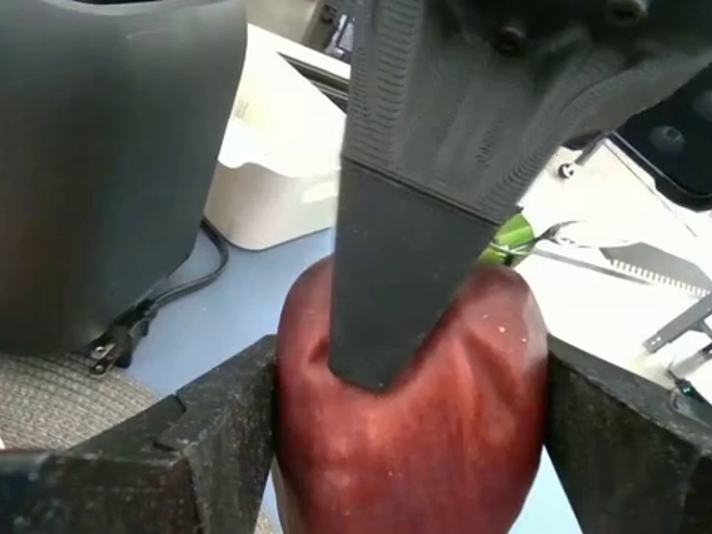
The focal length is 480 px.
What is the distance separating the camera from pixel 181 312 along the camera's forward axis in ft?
0.976

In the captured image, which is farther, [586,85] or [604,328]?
[604,328]

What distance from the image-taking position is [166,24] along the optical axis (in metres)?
0.172

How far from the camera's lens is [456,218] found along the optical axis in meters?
0.077

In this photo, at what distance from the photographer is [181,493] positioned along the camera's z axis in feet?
0.187

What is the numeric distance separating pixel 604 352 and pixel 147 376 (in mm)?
2168

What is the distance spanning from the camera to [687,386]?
219.6cm

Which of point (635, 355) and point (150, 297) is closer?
point (150, 297)

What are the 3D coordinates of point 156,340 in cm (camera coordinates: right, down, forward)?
(-11.6, 4.3, 27.6)

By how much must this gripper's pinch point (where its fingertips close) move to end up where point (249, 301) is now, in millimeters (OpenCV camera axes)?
(-84, 5, 219)

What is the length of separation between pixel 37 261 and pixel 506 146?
7.43 inches

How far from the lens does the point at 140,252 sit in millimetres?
234

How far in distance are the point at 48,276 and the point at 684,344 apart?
2855mm

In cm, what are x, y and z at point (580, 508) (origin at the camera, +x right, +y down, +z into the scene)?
(3.9, 4.2, 8.2)

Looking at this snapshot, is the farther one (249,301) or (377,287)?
(249,301)

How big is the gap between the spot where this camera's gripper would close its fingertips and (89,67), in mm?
132

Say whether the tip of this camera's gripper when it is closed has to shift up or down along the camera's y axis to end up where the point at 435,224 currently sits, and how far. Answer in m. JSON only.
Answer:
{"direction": "up", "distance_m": 0.026}

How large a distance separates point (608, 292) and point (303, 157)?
2467 mm

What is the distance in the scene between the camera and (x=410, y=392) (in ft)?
0.278

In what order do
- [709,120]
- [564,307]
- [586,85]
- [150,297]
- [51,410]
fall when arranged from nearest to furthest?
[586,85] → [709,120] → [51,410] → [150,297] → [564,307]

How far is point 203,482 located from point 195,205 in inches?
8.85

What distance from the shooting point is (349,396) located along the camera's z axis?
8.6cm

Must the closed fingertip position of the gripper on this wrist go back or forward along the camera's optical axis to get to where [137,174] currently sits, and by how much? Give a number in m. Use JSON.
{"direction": "forward", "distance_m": 0.085}

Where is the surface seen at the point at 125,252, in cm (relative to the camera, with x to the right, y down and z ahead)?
(-10.7, -0.7, 22.0)

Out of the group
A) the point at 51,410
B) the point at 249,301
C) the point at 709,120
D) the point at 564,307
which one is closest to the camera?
the point at 709,120

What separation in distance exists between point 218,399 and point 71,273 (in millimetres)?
161

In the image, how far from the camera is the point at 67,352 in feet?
0.748
